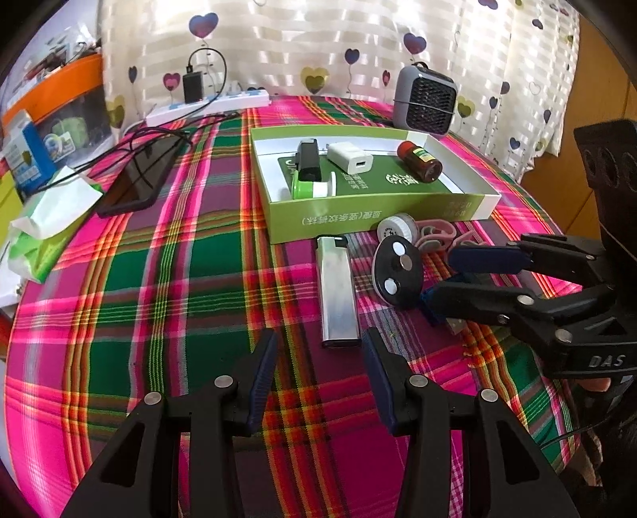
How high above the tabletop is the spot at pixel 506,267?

It's 0.040 m up.

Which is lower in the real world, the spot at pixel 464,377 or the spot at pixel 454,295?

It's the spot at pixel 464,377.

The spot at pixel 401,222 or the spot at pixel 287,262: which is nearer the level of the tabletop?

The spot at pixel 287,262 is lower.

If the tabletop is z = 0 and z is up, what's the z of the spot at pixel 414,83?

Its height is 0.098 m.

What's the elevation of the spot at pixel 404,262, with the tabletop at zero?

Its height is 0.025 m.

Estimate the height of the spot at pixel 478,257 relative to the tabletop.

It's 0.034 m up.

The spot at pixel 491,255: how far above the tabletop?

Its height is 0.040 m.

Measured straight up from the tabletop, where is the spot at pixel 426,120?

It's 0.038 m up.

